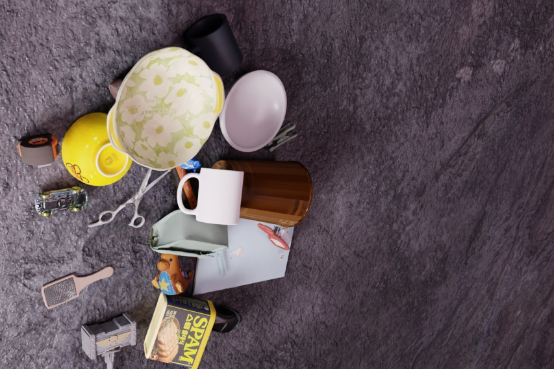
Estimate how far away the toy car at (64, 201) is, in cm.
96.7
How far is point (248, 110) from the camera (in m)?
1.07
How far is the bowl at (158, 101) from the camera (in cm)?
93.6
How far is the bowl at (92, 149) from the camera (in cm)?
95.3
